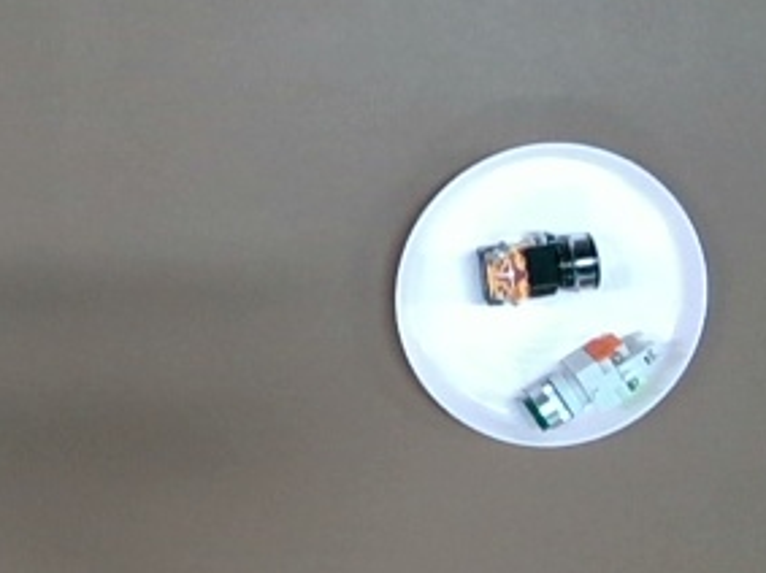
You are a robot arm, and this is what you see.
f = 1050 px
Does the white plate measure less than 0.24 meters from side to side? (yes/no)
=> Yes.
